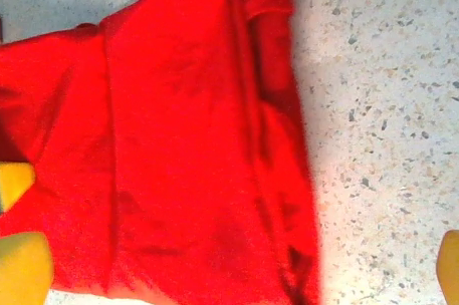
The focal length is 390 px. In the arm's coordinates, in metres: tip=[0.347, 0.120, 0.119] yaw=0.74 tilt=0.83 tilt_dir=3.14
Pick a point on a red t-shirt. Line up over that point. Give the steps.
Red t-shirt: at (166, 163)
Spot straight below the gripper: (393, 193)
Gap right in the picture ≈ -0.124 m
Gap up in the picture ≈ 0.011 m
Picture right, in the arm's axes = (cos(yaw), sin(yaw)) = (cos(0.74), sin(0.74)) = (0.738, 0.674)
Picture up, in the arm's axes = (-sin(yaw), cos(yaw)) = (-0.674, 0.738)
Move = gap right · picture right + gap up · picture up = -0.124 · (0.738, 0.674) + 0.011 · (-0.674, 0.738) = (-0.099, -0.075) m
Goal = tip + move = (0.347, 0.120) + (-0.099, -0.075) = (0.248, 0.045) m
Distance to move = √((-0.099)² + (-0.075)²) = 0.124 m
Lined up before the move (within 0.02 m)? 0.124 ≥ 0.02, so no
